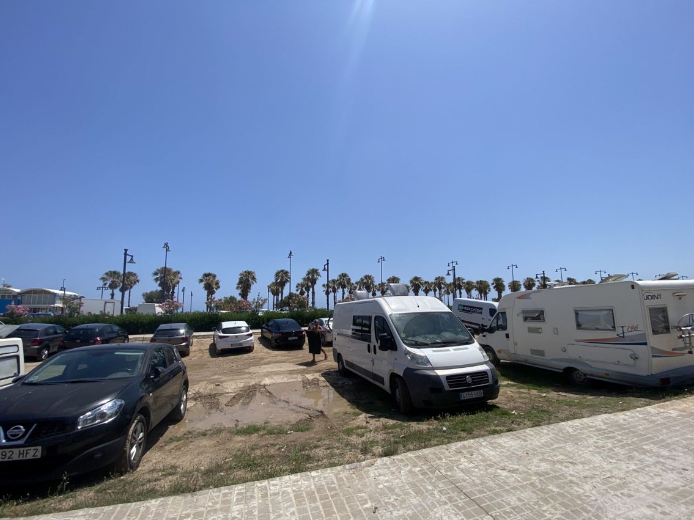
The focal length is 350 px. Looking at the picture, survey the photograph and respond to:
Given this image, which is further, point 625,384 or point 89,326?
point 89,326

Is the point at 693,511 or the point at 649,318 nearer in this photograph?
the point at 693,511

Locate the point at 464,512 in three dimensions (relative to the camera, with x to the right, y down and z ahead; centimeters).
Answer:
(106, 230, 318)

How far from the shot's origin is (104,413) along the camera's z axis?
414cm

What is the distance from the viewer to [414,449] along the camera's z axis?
4585 millimetres

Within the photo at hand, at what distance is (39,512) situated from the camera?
10.7ft

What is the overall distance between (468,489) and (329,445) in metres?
2.15

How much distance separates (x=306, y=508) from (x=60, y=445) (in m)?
2.71

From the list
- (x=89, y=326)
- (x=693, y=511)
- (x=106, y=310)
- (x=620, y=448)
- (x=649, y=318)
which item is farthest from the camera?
(x=106, y=310)

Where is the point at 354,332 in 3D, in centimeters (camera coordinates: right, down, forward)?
(21, 198, 956)

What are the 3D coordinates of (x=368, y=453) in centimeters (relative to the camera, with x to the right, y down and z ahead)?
(28, 253, 458)

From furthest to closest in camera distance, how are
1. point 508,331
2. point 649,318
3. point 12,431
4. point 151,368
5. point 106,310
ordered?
point 106,310, point 508,331, point 649,318, point 151,368, point 12,431

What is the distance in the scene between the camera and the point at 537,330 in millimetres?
9814

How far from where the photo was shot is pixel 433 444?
4.73m

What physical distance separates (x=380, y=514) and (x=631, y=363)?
7.23m

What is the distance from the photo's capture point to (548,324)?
945 centimetres

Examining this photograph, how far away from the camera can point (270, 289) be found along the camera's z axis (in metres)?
63.2

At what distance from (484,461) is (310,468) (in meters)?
2.06

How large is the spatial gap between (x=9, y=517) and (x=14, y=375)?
3840 mm

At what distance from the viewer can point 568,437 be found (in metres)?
4.86

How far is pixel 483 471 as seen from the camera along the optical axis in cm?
392

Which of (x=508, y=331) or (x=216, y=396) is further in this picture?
(x=508, y=331)

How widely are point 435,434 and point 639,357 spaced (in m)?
5.33
